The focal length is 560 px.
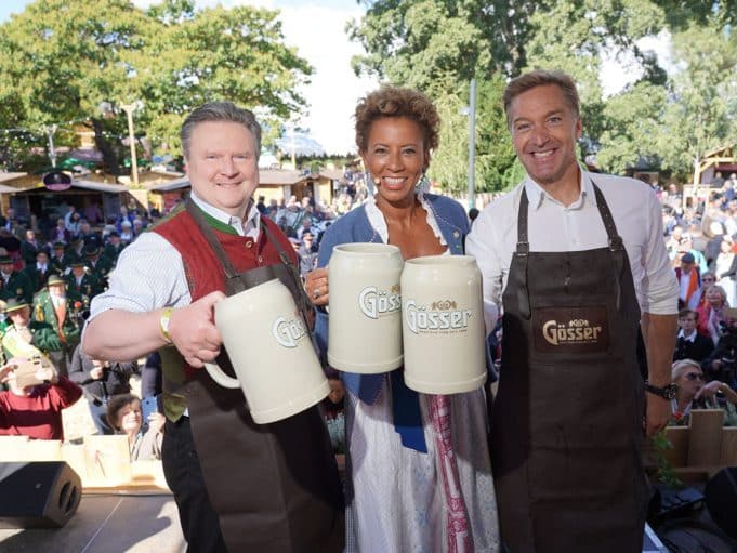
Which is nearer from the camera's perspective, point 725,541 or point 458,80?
point 725,541

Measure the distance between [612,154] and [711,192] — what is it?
4.34 metres

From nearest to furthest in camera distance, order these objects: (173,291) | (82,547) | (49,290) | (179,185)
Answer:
(173,291), (82,547), (49,290), (179,185)

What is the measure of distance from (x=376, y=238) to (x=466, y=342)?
69cm

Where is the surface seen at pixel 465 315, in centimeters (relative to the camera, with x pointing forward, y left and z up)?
(114, -20, -8)

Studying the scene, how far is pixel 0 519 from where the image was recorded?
93.9 inches

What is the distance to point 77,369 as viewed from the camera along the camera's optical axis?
4806 mm

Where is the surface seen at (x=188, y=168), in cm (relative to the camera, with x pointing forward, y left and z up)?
(148, 47, 28)

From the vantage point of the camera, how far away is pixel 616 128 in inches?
790

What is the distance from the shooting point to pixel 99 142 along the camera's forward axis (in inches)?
1076

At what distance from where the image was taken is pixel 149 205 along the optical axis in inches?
921

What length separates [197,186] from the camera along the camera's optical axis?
146 cm

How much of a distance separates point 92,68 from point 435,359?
2630 centimetres

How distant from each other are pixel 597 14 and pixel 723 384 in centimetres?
1984

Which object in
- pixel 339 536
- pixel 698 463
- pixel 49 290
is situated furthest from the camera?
pixel 49 290

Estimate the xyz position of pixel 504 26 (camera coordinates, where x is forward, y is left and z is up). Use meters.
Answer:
(22.79, -5.54, 10.15)

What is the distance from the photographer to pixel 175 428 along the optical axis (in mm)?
1450

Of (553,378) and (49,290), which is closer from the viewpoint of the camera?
(553,378)

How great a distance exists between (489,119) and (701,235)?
29.5ft

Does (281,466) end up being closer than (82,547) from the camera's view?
Yes

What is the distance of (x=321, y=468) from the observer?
4.91ft

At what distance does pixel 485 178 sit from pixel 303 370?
19463mm

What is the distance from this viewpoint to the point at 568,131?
5.18 ft
